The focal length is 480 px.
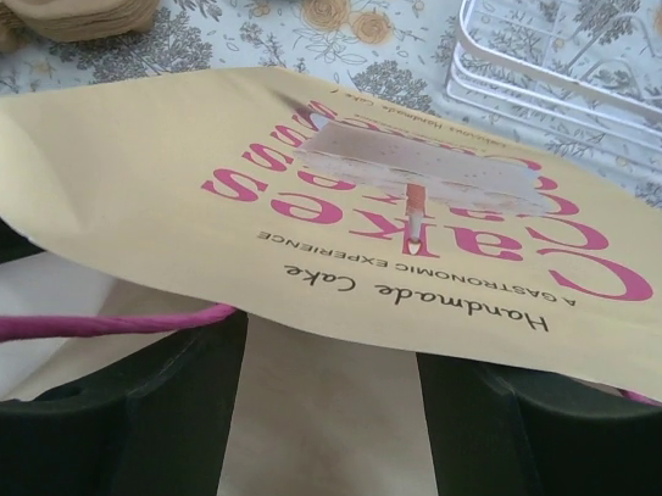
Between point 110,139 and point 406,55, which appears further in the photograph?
point 406,55

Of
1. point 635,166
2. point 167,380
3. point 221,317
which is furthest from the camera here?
point 635,166

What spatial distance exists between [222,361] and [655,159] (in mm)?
392

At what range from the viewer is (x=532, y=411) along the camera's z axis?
0.212 ft

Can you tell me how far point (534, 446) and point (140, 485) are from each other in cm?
5.7

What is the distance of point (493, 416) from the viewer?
7.8 centimetres

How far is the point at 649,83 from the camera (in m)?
0.379

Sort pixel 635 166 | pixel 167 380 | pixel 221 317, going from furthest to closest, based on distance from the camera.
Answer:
pixel 635 166 → pixel 221 317 → pixel 167 380

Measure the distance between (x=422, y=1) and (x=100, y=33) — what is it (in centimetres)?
24.8

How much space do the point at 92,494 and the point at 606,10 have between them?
1.544ft

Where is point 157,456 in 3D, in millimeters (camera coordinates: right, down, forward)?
(-28, 34, 78)

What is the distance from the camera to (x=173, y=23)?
1.258 ft

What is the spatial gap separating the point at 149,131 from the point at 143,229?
47 mm

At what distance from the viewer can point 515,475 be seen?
68mm

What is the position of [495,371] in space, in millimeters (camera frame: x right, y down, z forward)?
(30, 23, 88)

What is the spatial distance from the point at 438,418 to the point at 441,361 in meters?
0.016

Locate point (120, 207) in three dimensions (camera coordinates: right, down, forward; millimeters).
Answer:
(-50, -10, 114)

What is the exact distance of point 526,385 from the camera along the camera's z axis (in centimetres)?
8.0

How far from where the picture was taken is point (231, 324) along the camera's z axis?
0.426ft

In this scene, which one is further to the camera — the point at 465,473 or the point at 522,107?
the point at 522,107

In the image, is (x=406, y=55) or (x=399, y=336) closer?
(x=399, y=336)

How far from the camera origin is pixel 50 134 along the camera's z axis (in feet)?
0.373

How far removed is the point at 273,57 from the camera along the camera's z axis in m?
0.381
